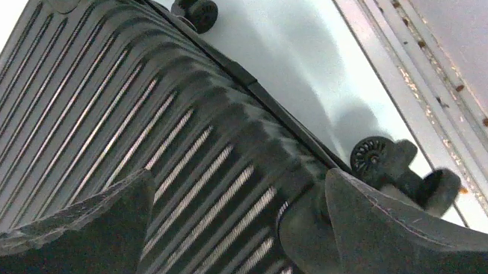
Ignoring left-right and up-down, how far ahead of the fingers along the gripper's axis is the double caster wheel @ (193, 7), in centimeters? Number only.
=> 34.2
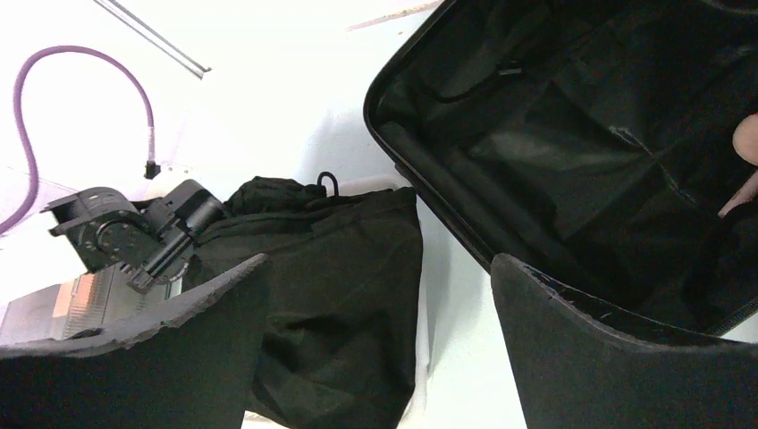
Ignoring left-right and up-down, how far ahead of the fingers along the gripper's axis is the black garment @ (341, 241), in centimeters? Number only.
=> 13.4
